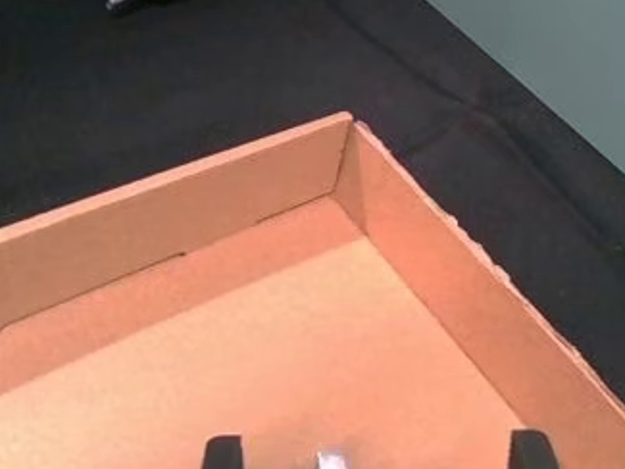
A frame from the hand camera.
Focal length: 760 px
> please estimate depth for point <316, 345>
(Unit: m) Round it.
0.26 m.
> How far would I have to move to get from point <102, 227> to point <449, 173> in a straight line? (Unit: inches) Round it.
6 in.
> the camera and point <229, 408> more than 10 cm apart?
Yes.
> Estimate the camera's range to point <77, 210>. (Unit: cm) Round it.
23 cm.
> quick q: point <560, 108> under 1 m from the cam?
Yes.
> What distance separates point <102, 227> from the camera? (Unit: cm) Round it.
23 cm.
